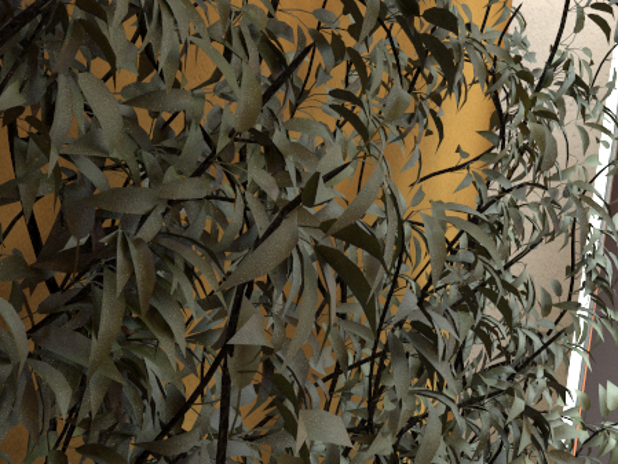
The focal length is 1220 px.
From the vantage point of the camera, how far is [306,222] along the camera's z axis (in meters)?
1.17

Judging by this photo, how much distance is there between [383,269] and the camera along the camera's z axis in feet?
2.82

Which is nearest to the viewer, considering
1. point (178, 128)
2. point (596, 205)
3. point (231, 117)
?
point (231, 117)

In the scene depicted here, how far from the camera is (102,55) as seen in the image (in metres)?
0.99

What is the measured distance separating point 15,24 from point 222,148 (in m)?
0.22

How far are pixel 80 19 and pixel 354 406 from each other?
3.85 ft

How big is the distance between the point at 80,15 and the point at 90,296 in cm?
24

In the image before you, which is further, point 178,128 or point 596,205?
point 178,128

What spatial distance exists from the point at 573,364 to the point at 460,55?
4.41 ft

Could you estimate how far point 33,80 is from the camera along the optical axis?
1.04 m

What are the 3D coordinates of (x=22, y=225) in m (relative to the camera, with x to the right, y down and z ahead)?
(-0.33, -0.01, 1.39)

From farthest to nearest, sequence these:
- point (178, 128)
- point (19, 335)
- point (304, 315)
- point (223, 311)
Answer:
point (178, 128)
point (223, 311)
point (19, 335)
point (304, 315)

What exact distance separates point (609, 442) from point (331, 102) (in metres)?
1.27

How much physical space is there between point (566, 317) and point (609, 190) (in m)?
0.34

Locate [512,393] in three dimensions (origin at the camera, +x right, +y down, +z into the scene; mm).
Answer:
(255, 203, 1553)

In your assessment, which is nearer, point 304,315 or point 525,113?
point 304,315

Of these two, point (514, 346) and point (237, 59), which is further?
point (514, 346)

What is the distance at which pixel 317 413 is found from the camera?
0.89m

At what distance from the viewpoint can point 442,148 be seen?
265 cm

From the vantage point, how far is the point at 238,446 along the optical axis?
1.19 metres

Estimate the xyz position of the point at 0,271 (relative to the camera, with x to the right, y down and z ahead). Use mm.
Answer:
(-246, 32, 960)

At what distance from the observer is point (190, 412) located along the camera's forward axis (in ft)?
5.85

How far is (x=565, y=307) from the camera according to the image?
250 cm
